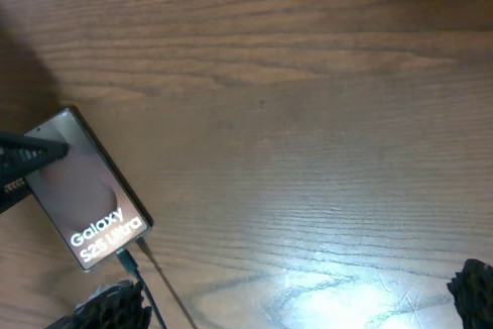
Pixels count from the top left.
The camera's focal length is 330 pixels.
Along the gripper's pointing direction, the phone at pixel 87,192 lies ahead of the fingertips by 24 centimeters.
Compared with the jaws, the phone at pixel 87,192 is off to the left.
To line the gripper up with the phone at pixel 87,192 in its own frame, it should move 22 centimeters to the left and 9 centimeters down.
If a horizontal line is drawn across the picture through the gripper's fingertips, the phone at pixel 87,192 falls above it.
